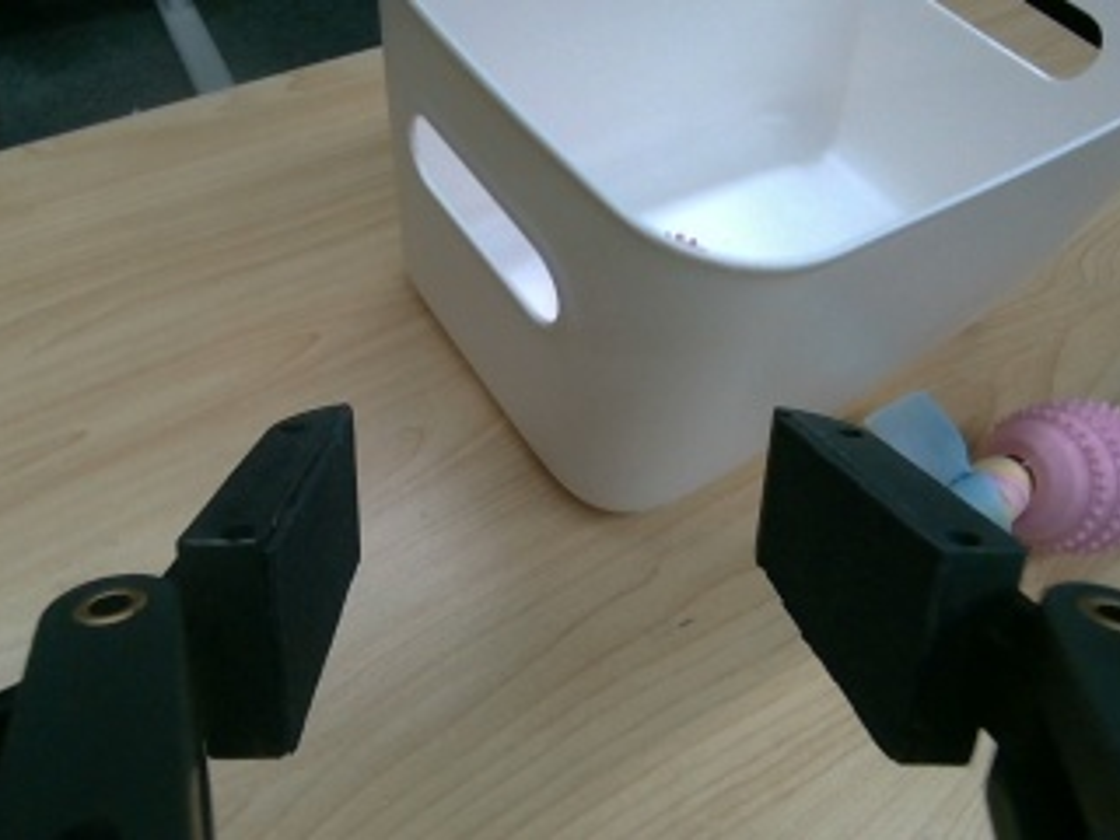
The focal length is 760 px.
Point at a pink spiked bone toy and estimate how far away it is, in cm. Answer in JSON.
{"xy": [1083, 474], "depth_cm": 25.3}
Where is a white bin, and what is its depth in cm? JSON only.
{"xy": [736, 187], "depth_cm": 38.0}
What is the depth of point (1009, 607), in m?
0.069
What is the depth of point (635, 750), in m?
0.247
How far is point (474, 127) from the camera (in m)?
0.201
